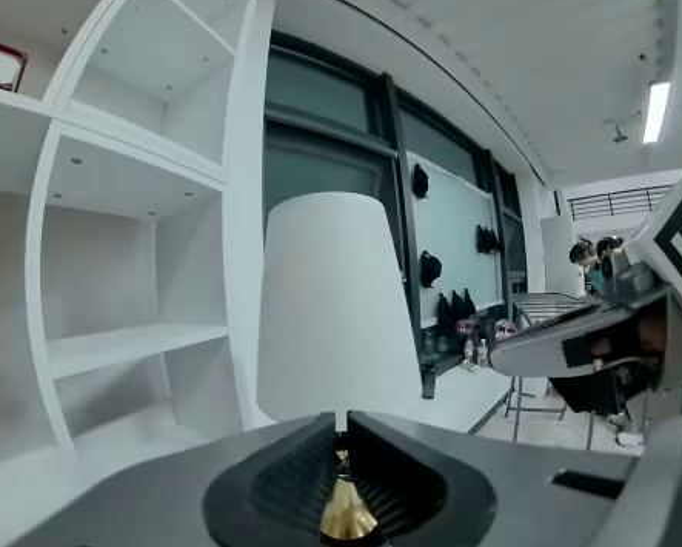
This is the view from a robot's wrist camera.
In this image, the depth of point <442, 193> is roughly 1.78 metres.
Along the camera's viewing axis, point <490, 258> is 2.23 metres out.
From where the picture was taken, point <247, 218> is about 0.61 metres away.
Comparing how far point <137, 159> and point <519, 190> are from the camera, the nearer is point <137, 159>.
